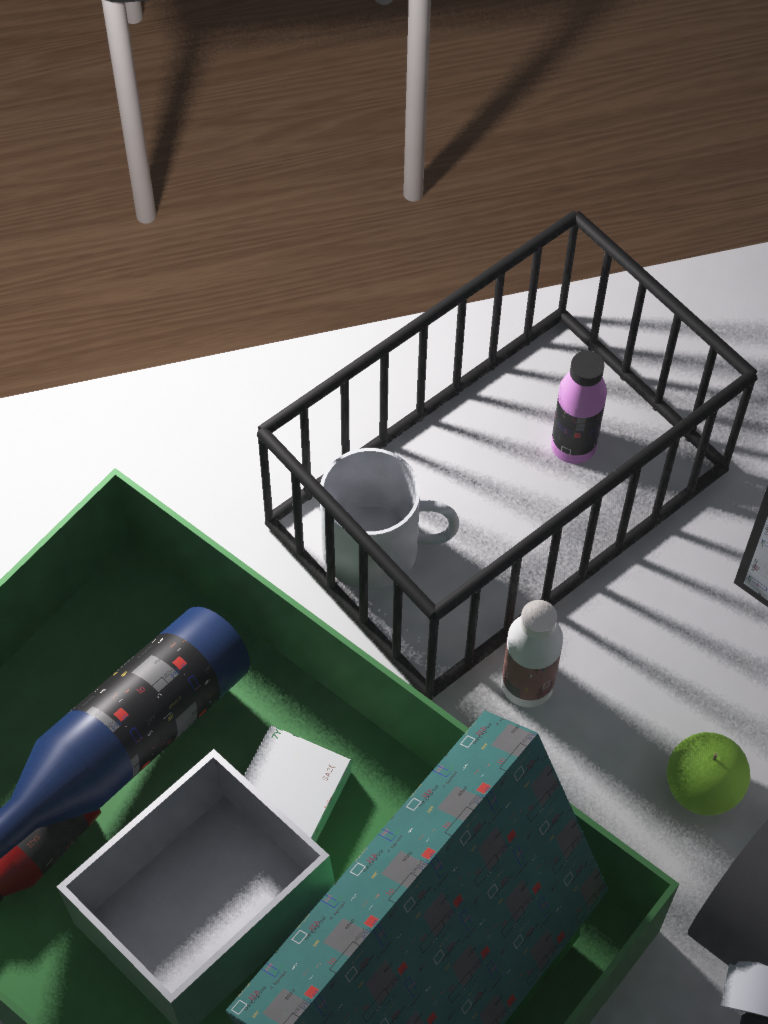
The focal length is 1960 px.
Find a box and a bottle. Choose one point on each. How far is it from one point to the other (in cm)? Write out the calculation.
Box: at (299, 778), depth: about 167.0 cm
Bottle: at (579, 409), depth: about 178.2 cm
Offset across the image: about 40.6 cm
Depth offset = 178.2 - 167.0 = 11.2 cm
Straight-line distance = sqrt(offset across the image^2 + depth offset^2) = sqrt(40.6^2 + 11.2^2) = 42.1 cm
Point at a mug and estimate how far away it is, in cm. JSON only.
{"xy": [377, 507], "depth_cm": 183.3}
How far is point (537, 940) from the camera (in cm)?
151.6
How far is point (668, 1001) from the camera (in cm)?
160.8
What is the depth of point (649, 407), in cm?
189.6
